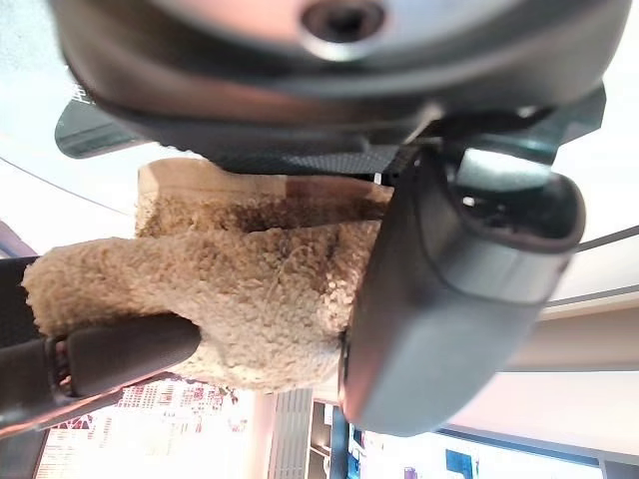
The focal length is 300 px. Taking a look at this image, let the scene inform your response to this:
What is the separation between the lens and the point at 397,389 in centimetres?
8.7

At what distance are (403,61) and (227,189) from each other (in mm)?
74

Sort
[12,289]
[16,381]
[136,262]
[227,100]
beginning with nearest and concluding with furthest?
[227,100] < [16,381] < [136,262] < [12,289]

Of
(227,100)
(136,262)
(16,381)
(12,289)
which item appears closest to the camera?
(227,100)

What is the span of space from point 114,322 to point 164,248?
32 millimetres

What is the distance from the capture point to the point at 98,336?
0.10 metres

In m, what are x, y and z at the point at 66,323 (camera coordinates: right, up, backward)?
(-0.097, -0.026, -0.109)

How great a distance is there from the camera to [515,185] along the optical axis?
0.193 ft

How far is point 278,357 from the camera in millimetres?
112

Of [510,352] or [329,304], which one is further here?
[329,304]

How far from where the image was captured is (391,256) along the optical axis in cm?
7.4

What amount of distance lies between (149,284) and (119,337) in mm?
19

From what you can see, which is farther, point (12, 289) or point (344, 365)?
point (12, 289)

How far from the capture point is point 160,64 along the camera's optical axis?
4.9 centimetres

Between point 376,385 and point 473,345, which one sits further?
point 376,385

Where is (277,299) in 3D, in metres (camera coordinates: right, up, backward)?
(-0.019, -0.016, -0.102)

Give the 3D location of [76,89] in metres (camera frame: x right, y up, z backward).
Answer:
(-0.294, 0.187, -0.343)

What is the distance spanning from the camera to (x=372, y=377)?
8.9cm

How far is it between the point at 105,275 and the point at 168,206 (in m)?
0.03

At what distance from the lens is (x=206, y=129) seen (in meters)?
0.06

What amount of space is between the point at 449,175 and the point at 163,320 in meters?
0.11

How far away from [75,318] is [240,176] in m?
0.08

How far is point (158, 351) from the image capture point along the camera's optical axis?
105 millimetres
